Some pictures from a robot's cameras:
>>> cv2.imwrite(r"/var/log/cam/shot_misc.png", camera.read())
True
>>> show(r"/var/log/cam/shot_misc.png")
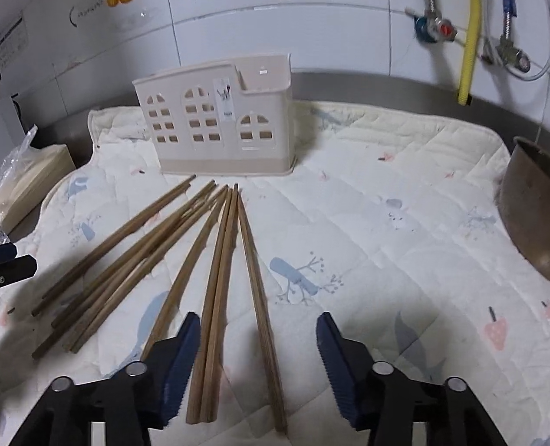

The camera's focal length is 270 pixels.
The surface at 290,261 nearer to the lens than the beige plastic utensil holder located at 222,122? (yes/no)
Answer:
Yes
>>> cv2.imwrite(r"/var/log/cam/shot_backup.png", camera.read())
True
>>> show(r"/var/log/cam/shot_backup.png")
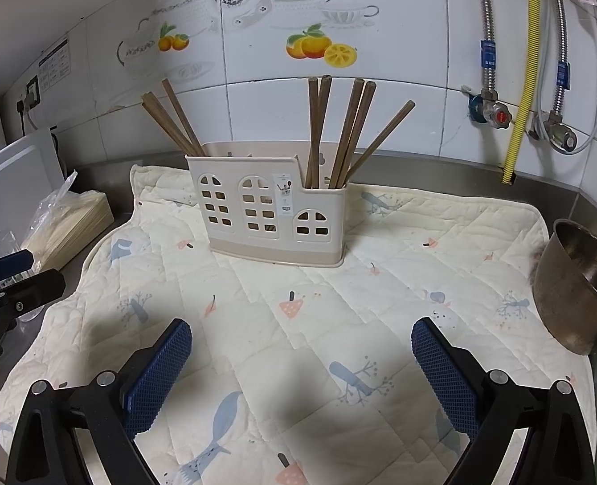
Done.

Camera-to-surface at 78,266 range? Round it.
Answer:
~38 centimeters
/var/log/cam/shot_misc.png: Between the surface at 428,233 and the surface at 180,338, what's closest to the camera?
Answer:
The surface at 180,338
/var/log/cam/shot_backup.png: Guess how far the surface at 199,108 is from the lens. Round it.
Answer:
~40 centimeters
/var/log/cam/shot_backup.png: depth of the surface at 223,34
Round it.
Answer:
~32 centimeters
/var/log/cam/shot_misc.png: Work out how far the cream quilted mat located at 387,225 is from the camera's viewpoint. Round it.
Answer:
~24 centimeters
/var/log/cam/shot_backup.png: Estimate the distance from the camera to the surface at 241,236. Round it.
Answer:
~35 centimeters
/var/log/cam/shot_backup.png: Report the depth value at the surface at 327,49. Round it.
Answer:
~31 centimeters
